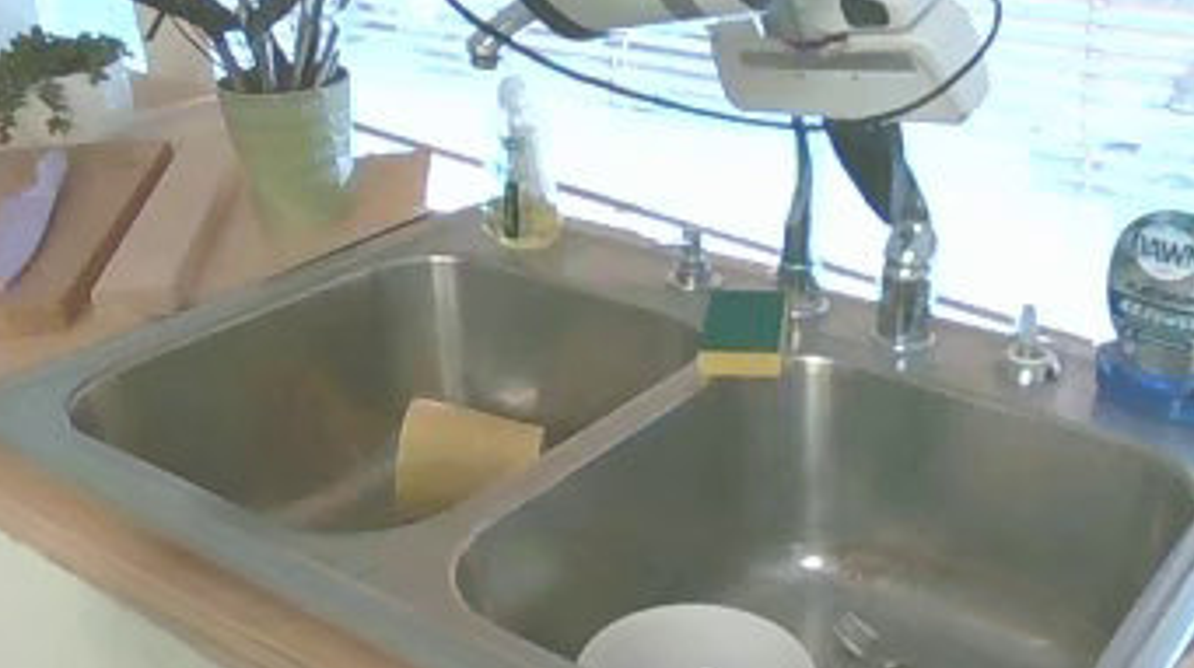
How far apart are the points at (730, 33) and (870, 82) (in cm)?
10.9
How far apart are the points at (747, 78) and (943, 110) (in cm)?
15.4
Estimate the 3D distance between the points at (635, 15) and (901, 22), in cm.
15.7
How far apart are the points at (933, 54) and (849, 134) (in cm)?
12.2
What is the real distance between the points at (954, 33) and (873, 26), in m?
0.050
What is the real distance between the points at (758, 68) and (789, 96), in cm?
2.9
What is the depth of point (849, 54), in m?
0.876
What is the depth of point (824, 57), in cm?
89.0
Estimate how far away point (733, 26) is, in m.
0.918
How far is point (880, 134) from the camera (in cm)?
91.5
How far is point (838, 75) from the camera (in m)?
0.890
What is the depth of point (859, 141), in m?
0.935
